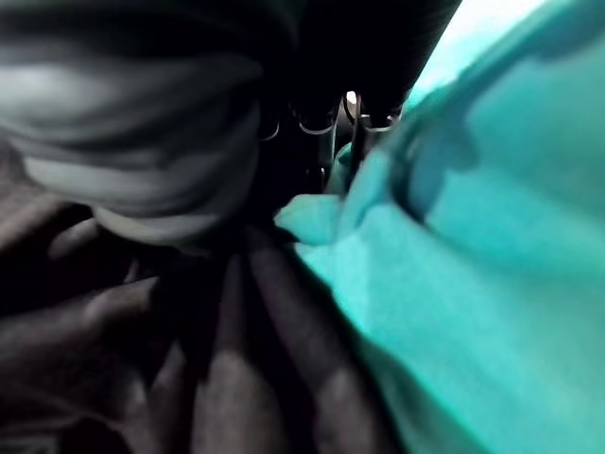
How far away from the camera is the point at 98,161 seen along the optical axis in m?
0.051

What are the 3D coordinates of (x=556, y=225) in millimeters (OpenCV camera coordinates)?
(50, -3, 55)

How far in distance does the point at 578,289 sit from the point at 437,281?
0.059ft

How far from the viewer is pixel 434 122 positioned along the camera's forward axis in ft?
0.227

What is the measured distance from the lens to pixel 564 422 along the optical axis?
38 mm

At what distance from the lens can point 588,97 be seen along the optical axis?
50 mm

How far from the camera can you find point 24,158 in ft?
0.164

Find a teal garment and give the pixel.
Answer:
[473, 285]

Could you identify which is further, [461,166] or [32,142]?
[461,166]

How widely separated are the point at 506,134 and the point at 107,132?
0.095m

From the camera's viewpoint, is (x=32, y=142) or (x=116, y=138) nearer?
(x=32, y=142)

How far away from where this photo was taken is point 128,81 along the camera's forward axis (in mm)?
60

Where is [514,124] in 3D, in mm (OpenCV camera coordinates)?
(54, -28, 71)

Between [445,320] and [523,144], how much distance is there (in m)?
0.054

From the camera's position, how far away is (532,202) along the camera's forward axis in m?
0.072

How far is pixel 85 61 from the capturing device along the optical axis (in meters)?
0.055
